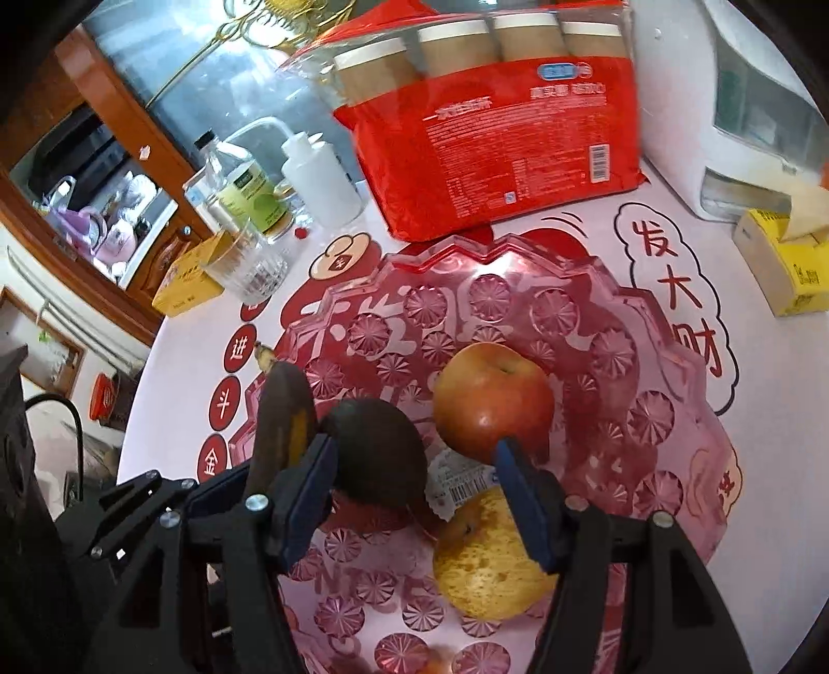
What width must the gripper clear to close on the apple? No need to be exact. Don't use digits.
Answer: Sixty-five millimetres
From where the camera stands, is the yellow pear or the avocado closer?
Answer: The yellow pear
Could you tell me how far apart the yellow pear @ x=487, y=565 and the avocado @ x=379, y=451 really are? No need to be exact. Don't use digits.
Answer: Seventy-one millimetres
